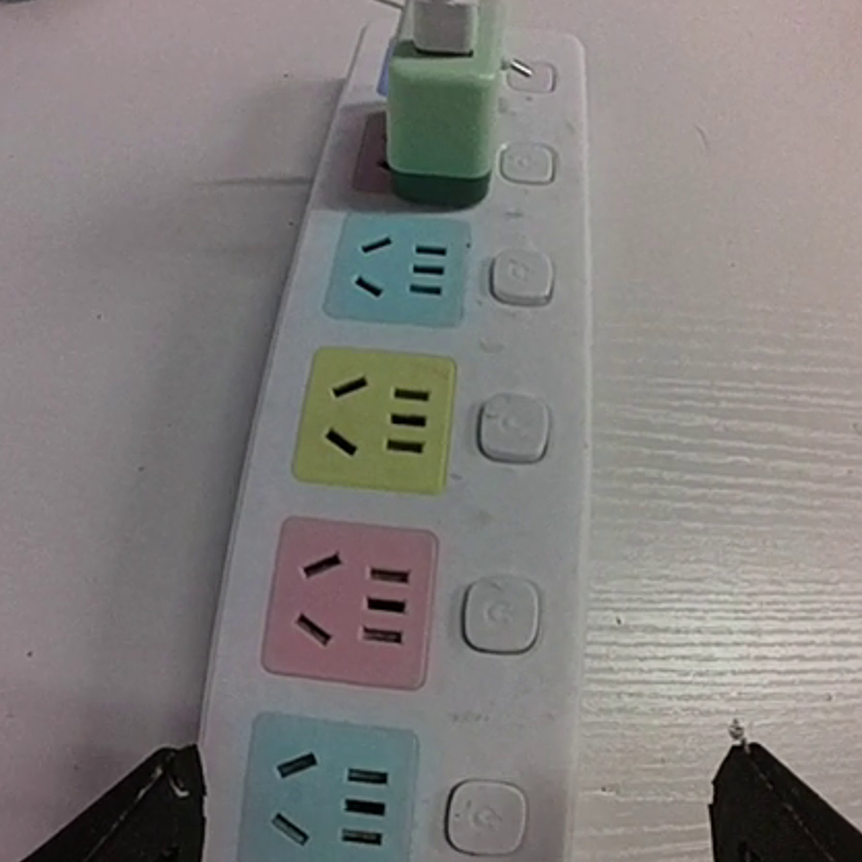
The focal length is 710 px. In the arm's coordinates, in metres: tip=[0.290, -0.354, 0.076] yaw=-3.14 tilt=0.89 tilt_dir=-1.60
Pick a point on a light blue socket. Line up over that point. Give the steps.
Light blue socket: pixel (306, 827)
Going straight down, the gripper lands at: (452, 783)
Gap right in the image ≈ -0.029 m
Gap up in the image ≈ -0.010 m
Image right, in the arm's axes = (cos(yaw), sin(yaw)) = (cos(-3.14), sin(-3.14)) = (-1.000, -0.002)
Image up, in the arm's axes = (-sin(yaw), cos(yaw)) = (0.002, -1.000)
Move = gap right * image right + gap up * image up = -0.029 * (-1.000, -0.002) + (-0.010) * (0.002, -1.000) = (0.029, 0.010) m
Goal = tip + move = (0.290, -0.354) + (0.029, 0.010) = (0.319, -0.344) m
Length of the move = sqrt(0.029^2 + 0.010^2) = 0.031 m
Already lined up (within 0.02 m)? 0.031 >= 0.02, so no
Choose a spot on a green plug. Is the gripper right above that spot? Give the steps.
Green plug: pixel (441, 94)
Going straight down, the gripper lands at: (452, 783)
Gap right in the image ≈ -0.004 m
Gap up in the image ≈ 0.139 m
Image right, in the arm's axes = (cos(yaw), sin(yaw)) = (cos(-3.14), sin(-3.14)) = (-1.000, -0.002)
Image up, in the arm's axes = (-sin(yaw), cos(yaw)) = (0.002, -1.000)
Move = gap right * image right + gap up * image up = -0.004 * (-1.000, -0.002) + 0.139 * (0.002, -1.000) = (0.004, -0.139) m
Goal = tip + move = (0.290, -0.354) + (0.004, -0.139) = (0.294, -0.493) m
Length of the move = sqrt(0.004^2 + (-0.139)^2) = 0.139 m
Lined up (within 0.02 m)? 0.139 >= 0.02, so no
